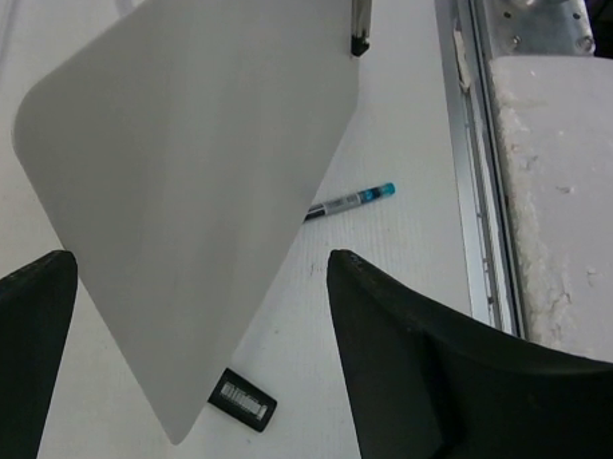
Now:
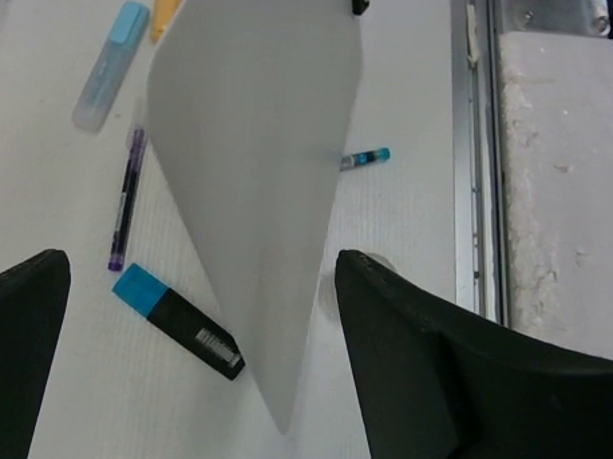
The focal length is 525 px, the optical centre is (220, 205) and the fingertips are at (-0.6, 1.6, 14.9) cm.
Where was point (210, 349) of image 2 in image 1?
[236, 403]
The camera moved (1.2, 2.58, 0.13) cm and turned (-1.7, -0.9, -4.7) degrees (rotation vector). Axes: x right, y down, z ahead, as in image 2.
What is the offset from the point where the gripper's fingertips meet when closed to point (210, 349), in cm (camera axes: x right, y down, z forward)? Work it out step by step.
Match in image 1: (236, 403)
Lens distortion: small
Without the rotation = (236, 403) rotated by (1.7, 0.9, 4.7) degrees = (229, 386)
Parallax in y = 386 - 349 = 37 px
Pixels from centre = 386 - 205 = 181 px
Depth = (focal length × move down - pixels from centre × move ahead) / parallax = (525 × 2.58 - 181 × 0.13) / 37 = (1354.5 - 23.53) / 37 = 1330.97 / 37 = 36.0 cm
Right of the camera = (x - centre x) × depth / focal length = (210 - 220) × 36.0 / 525 = -0.7 cm
Down from the camera = (y - centre y) × depth / focal length = (349 - 205) × 36.0 / 525 = 9.9 cm
Offset = (right, down, depth) - fingertips = (-0.7, 9.9, 36.0) - (-0.6, 1.6, 14.9) = (-0.1, 8.3, 21.1) cm
Is that point where the fingertips would close? no
